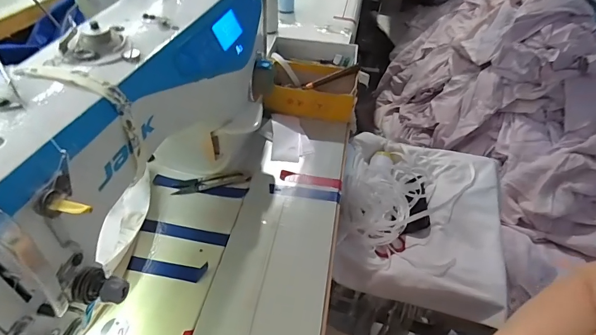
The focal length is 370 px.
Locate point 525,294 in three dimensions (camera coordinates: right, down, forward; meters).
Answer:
(0.640, 0.357, 1.028)

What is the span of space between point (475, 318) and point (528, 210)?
71.6cm

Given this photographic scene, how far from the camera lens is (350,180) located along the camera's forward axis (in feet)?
2.53

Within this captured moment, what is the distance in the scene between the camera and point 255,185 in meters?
0.49

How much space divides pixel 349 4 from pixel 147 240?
1189 millimetres

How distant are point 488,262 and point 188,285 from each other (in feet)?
1.77

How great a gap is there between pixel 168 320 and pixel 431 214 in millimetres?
556

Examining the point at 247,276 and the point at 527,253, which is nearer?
the point at 247,276

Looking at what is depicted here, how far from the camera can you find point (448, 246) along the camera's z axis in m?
0.69

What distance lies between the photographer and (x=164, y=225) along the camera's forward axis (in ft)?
1.43

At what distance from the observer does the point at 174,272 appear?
0.39m

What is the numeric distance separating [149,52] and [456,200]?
0.66 meters

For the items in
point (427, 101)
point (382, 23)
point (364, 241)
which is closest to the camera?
point (364, 241)

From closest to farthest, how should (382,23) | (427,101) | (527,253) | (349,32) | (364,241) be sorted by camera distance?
(364,241) → (349,32) → (527,253) → (427,101) → (382,23)

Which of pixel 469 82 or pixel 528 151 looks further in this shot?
pixel 469 82

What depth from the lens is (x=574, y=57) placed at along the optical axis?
115.2 cm

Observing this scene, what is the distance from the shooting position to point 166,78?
0.30 meters

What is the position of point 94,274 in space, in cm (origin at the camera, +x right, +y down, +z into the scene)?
(-13.9, 7.3, 24.9)

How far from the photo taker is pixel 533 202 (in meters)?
1.16

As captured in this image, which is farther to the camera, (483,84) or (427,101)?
(427,101)

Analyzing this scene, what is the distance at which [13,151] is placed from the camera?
20.0 cm

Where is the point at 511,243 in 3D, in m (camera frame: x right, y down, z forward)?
(0.659, 0.233, 1.128)

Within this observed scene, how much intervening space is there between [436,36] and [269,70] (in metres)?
1.30
